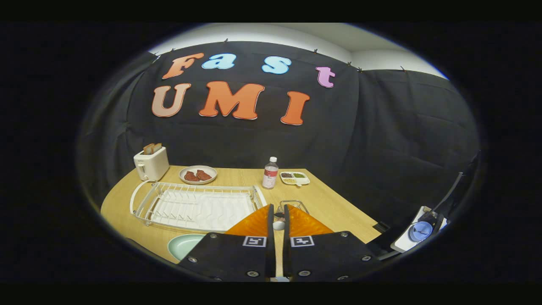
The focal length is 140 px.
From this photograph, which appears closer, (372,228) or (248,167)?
(372,228)

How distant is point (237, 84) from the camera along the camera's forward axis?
0.67m

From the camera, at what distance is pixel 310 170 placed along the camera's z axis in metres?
1.02

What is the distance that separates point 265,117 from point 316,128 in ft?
1.21

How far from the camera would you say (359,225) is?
1.370ft

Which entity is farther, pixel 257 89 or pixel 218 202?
pixel 257 89

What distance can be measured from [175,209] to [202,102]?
2.134 ft

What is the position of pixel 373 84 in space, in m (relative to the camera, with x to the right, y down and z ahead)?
(0.799, -0.659, 0.720)

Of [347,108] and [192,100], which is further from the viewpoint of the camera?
[347,108]

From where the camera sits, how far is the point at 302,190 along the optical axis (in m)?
0.70

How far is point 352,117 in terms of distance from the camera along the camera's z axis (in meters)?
0.95

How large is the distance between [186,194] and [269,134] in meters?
0.61

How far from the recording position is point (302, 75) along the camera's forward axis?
0.74 metres

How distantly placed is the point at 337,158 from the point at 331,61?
0.93 m

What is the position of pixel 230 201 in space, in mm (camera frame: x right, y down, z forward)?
(-180, 215, 504)

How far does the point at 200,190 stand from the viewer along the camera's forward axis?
0.54 metres

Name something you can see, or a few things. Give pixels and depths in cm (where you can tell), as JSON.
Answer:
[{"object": "table", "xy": [330, 203], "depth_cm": 60.4}, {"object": "emptied dish rack", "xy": [196, 205], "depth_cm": 42.9}, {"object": "wire basket", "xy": [297, 204]}, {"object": "spoon", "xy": [278, 224]}]

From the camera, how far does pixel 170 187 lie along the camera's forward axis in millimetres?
481
